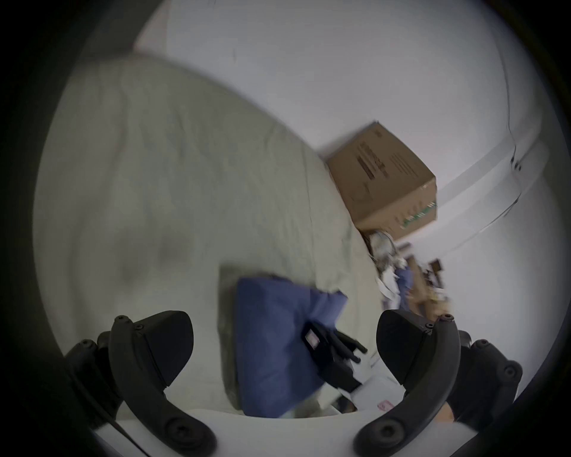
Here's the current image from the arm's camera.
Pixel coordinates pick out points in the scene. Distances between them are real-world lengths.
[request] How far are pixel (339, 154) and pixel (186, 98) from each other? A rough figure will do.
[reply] It's about 100 cm.
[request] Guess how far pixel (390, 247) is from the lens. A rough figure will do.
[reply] Depth: 84 cm.
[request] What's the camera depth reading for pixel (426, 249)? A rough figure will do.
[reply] Approximately 214 cm.
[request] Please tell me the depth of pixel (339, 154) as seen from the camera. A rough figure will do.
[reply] Depth: 106 cm.
